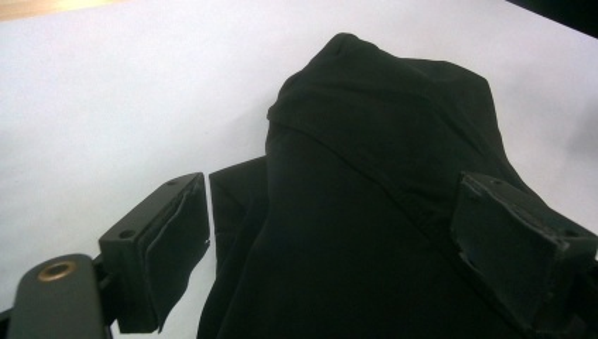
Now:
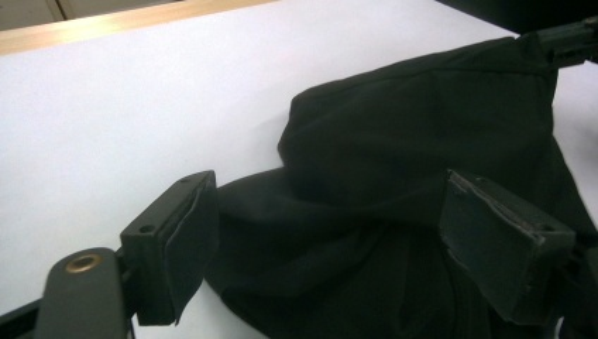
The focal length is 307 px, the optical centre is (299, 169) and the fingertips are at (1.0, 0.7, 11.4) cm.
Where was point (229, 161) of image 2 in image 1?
[237, 137]
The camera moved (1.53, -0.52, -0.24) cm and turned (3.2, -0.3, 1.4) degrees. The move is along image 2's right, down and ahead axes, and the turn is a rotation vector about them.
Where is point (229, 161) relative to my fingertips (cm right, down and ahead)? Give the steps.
In image 1: (237, 137)
Lens distortion: small
Corrected for the turn = (237, 137) rotated by (-3.2, 0.3, -1.4) degrees = (238, 156)
Parallax in x = 238 − 229 = 9 px, too small to triangulate
Depth ≈ 21.3 cm
Right of the camera = (x − centre x) × depth / focal length = (229 − 299) × 21.3 / 307 = -4.9 cm
Down from the camera = (y − centre y) × depth / focal length = (161 − 169) × 21.3 / 307 = -0.6 cm
Offset = (right, down, depth) − fingertips = (-4.9, -0.6, 21.3) − (1.0, 0.7, 11.4) = (-5.9, -1.3, 9.9) cm
Between the fingers? no
